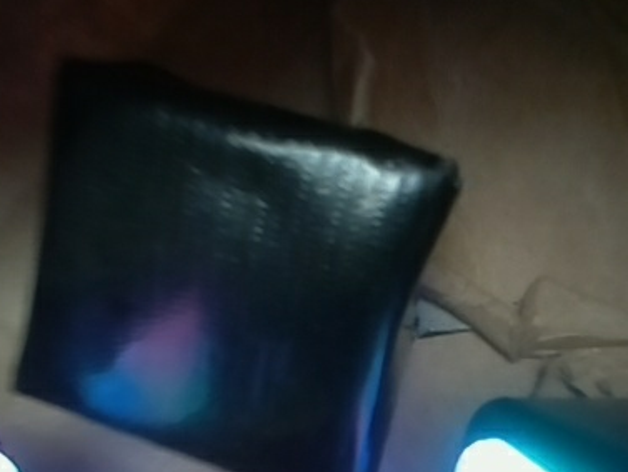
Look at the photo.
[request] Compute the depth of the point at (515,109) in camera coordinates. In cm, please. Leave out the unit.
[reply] 9.7
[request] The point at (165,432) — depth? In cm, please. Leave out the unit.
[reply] 6.1
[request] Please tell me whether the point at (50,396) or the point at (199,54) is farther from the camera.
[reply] point at (199,54)
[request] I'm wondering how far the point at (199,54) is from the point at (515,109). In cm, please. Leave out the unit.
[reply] 5.4
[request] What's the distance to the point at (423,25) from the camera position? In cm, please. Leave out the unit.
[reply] 10.0
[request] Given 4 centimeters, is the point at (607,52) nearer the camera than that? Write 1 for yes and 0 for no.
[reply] 0
